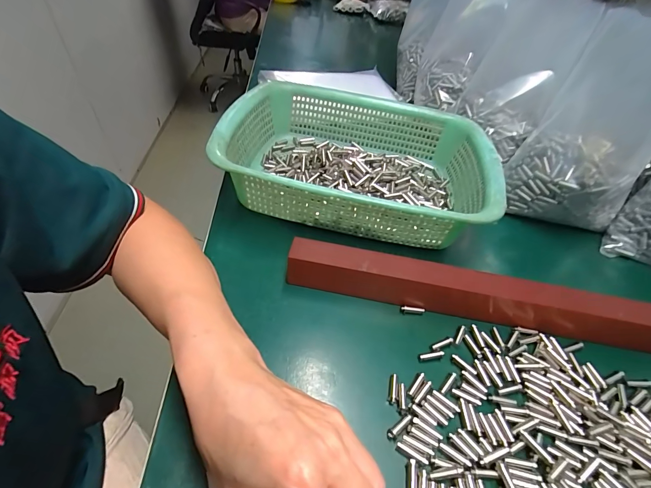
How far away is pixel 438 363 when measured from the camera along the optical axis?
0.264 metres

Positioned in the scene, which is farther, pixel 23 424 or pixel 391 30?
pixel 391 30

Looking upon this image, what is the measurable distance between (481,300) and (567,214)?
0.199 meters

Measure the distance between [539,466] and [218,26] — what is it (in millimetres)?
2256

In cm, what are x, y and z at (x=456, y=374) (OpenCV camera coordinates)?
(10.1, 10.1, 25.6)

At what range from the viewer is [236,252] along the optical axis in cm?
33.0

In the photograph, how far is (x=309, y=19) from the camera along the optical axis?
3.829 feet

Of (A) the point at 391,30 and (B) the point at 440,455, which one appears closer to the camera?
(B) the point at 440,455

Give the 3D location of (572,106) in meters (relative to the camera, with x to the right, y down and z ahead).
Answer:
(0.286, -0.160, 0.383)

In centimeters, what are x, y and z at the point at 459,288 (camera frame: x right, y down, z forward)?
(11.3, 3.7, 27.8)

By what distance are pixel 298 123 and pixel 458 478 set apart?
43.0cm

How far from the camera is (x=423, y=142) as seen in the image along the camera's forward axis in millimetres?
456

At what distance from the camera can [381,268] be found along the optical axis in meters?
0.286

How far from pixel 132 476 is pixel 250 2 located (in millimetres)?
2015

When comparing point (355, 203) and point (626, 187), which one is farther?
point (626, 187)

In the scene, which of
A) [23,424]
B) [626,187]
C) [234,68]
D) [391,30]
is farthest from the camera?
[234,68]

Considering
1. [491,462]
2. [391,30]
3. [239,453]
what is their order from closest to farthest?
[239,453] → [491,462] → [391,30]

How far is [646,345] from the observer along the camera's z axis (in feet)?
0.952

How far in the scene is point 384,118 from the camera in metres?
0.450

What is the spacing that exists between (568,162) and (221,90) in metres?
2.336

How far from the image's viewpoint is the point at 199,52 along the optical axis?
6.476ft

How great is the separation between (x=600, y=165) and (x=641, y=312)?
6.68 inches

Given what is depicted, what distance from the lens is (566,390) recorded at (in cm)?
25.1
